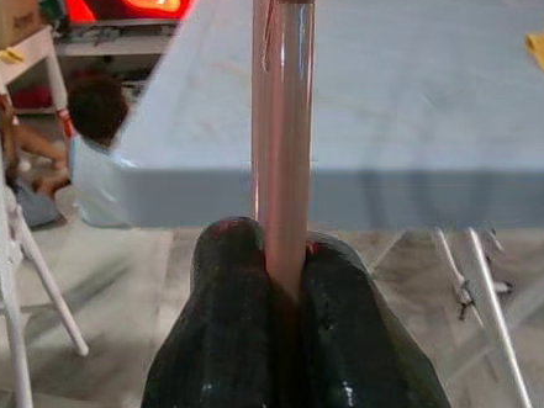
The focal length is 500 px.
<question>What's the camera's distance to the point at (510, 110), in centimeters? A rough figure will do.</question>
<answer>31 centimeters</answer>
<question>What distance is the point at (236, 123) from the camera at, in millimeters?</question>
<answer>297 millimeters</answer>
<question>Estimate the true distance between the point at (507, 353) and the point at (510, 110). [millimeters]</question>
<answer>409 millimeters</answer>
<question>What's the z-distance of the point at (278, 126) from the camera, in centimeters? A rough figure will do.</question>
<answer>7 centimeters</answer>
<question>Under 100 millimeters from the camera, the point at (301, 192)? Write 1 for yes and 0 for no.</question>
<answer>1</answer>
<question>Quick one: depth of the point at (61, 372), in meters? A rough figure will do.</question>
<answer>1.00 meters</answer>
